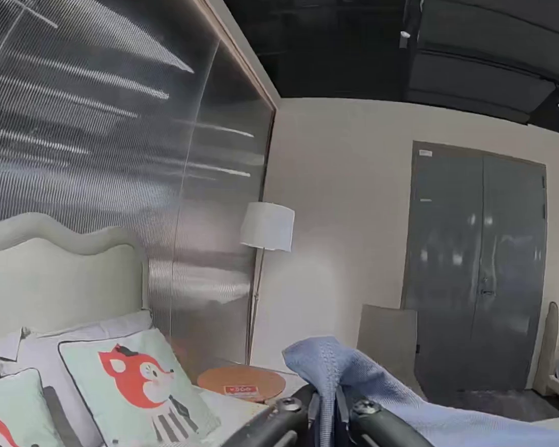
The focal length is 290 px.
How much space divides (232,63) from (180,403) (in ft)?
7.124

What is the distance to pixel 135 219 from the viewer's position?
4.238ft

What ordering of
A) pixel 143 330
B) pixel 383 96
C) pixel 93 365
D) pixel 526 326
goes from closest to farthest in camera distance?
pixel 93 365 < pixel 143 330 < pixel 526 326 < pixel 383 96

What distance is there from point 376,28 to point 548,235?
283.5cm

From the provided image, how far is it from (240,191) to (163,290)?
113.7 centimetres

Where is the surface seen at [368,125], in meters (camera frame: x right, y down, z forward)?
(0.820, -0.977, 2.632)

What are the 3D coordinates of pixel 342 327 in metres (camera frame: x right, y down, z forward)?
(0.542, 0.919, 2.394)

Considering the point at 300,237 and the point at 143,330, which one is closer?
the point at 143,330

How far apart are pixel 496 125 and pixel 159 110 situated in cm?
289.9

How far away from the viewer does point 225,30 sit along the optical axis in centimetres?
176.9

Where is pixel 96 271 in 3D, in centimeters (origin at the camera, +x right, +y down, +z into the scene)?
(-72.2, 15.6, 98.9)

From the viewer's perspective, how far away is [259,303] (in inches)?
103.38

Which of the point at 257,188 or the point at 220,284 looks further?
the point at 257,188

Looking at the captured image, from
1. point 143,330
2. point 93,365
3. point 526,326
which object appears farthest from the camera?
point 526,326

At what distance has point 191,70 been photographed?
1.583 meters

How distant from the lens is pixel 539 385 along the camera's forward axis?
1.636 m

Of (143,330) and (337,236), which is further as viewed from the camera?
(337,236)

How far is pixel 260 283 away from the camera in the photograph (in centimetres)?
265.9

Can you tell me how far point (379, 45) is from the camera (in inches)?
107.31

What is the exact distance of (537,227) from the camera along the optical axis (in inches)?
78.15

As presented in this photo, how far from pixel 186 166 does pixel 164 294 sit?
73.8 cm

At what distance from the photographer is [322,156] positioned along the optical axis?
2.711 metres

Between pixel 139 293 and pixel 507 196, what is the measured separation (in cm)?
295.9
